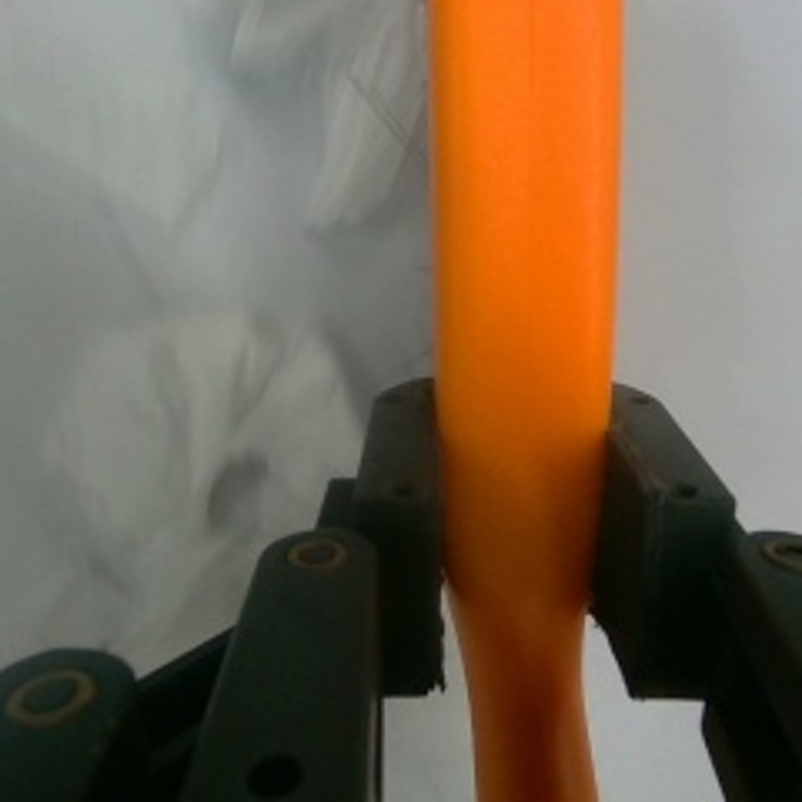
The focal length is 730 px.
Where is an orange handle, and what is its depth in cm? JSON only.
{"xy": [522, 108], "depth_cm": 7.9}
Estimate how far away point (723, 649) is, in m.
0.075
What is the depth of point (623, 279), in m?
0.178
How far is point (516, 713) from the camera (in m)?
0.096
